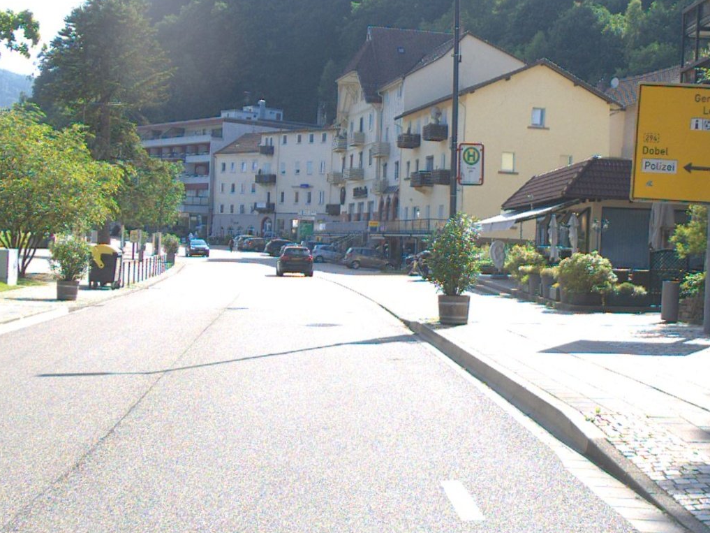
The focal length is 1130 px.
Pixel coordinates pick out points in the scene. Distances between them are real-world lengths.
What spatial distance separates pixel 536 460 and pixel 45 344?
11.3 metres

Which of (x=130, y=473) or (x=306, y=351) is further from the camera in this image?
(x=306, y=351)

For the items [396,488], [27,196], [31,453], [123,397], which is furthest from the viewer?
[27,196]

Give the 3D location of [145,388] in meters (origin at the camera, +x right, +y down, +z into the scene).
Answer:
(-2.28, 1.27, 12.34)

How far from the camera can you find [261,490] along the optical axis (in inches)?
284

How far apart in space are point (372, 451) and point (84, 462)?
2.12 metres

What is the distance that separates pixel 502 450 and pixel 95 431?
3.41 m

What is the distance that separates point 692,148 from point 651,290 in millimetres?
9081

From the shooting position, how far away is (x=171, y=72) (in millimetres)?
73676

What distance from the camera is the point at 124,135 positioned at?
243 ft

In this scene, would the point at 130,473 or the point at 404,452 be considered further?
the point at 404,452

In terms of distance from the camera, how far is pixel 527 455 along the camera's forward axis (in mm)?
8445

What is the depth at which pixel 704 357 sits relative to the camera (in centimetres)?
1475

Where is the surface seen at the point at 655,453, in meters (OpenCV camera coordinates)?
(2.16, 1.28, 8.12)

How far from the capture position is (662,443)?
849 centimetres

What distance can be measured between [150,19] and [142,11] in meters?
1.66

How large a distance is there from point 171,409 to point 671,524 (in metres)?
5.53

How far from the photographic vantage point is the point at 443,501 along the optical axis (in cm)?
693

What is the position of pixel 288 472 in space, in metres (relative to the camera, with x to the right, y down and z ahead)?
(-0.45, 1.34, 7.73)

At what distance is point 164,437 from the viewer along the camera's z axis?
914 cm

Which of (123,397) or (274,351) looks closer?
(123,397)

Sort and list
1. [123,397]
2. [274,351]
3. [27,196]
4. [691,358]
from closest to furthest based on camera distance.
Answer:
1. [123,397]
2. [691,358]
3. [274,351]
4. [27,196]

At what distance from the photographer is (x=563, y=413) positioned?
9.70m
